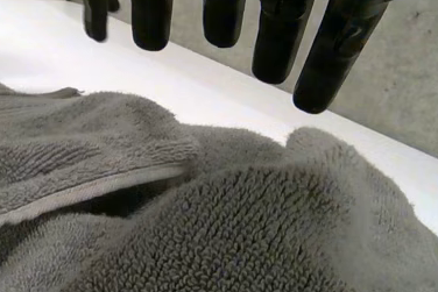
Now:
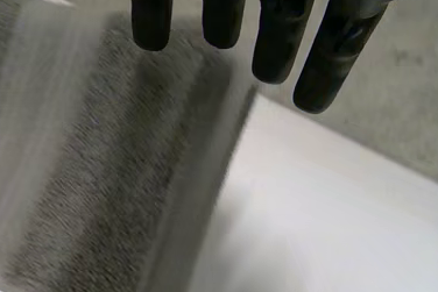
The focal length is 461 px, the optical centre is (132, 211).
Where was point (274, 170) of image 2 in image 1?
out of view
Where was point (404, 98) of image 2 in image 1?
out of view
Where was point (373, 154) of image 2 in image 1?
out of view
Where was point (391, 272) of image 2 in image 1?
out of view
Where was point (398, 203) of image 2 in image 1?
out of view
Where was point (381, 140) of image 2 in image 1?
out of view
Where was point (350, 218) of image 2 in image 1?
out of view
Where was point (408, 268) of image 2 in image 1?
out of view
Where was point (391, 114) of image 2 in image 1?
out of view
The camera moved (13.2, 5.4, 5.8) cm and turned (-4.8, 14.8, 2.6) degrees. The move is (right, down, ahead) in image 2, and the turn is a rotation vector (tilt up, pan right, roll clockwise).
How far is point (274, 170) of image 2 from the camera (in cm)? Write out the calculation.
In image 1: out of view, so can't triangulate
Estimated depth ≈ 44.0 cm
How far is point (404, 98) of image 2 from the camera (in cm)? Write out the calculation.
In image 1: out of view, so can't triangulate
Estimated depth ≈ 52.8 cm
